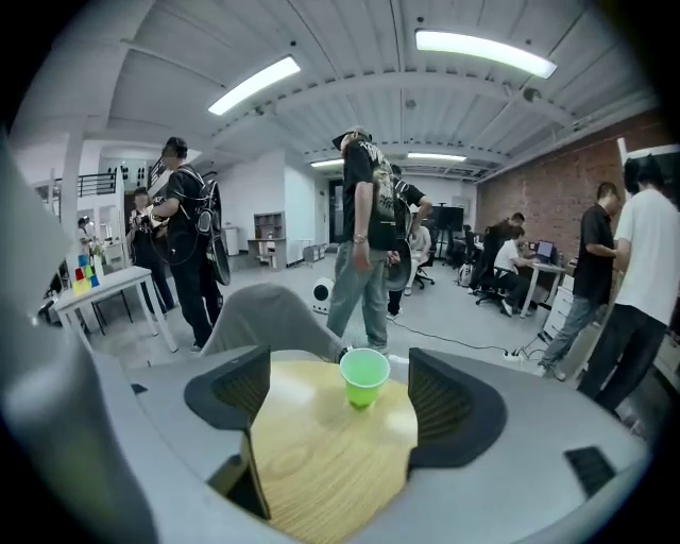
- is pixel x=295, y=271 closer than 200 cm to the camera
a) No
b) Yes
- a) No
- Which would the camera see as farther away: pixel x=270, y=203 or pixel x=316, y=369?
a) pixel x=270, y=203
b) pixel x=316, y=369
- a) pixel x=270, y=203
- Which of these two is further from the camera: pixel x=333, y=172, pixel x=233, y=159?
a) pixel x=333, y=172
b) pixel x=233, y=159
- a) pixel x=333, y=172
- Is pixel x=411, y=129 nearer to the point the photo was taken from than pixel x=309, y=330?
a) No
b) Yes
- a) No
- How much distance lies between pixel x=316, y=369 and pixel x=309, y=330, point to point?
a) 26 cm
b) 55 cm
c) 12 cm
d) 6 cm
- a) 26 cm
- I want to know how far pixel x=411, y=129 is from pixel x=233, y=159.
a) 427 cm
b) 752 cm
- a) 427 cm
